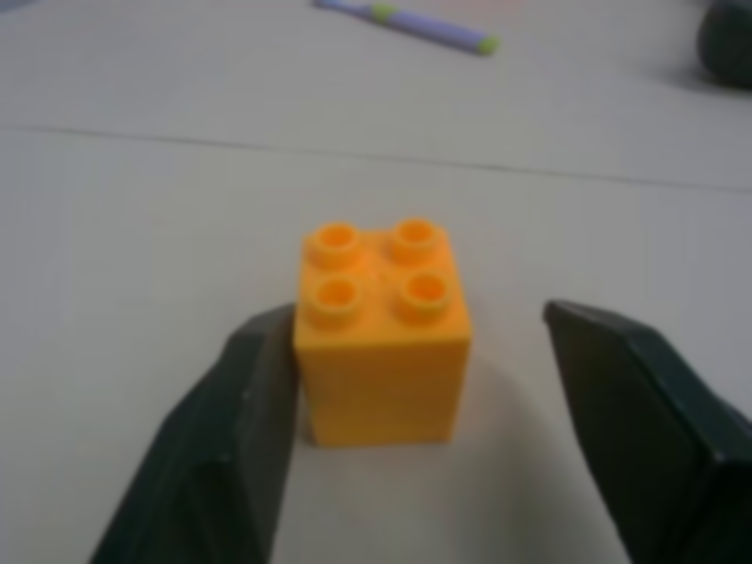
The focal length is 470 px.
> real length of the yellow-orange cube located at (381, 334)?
48mm
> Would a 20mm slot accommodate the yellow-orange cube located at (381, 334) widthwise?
no
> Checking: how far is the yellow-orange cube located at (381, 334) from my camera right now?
81mm
